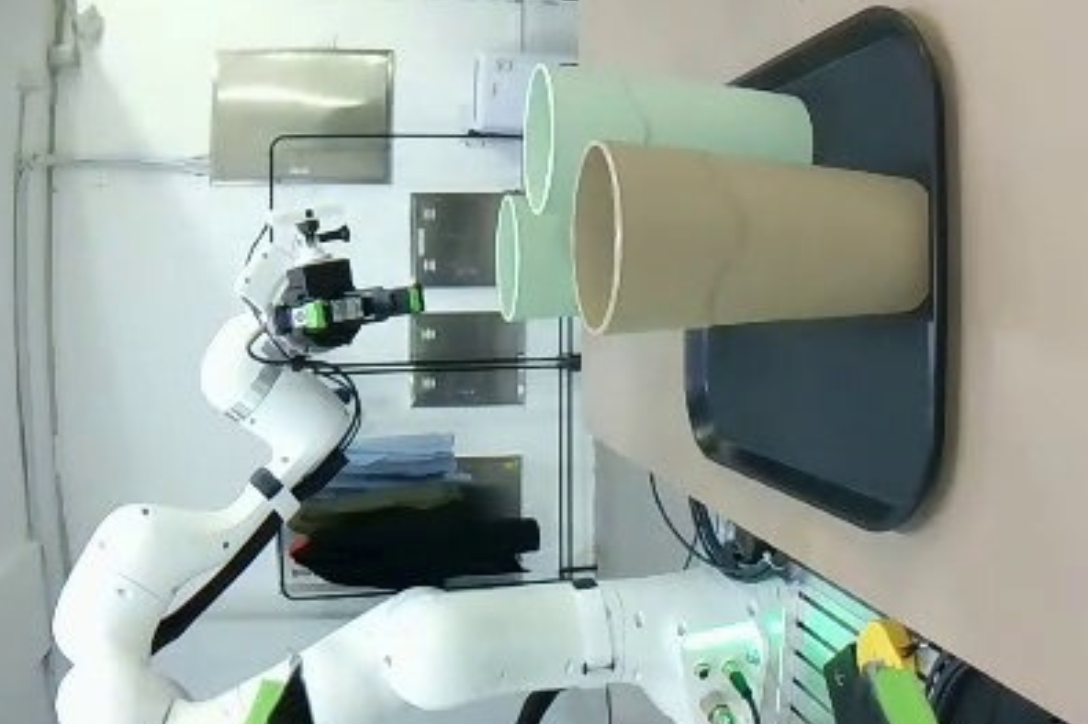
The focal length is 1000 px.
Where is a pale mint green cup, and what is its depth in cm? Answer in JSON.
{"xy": [579, 108], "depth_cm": 51.3}
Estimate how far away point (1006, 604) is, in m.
0.40
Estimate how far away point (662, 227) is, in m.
0.40
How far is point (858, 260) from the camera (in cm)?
42.8
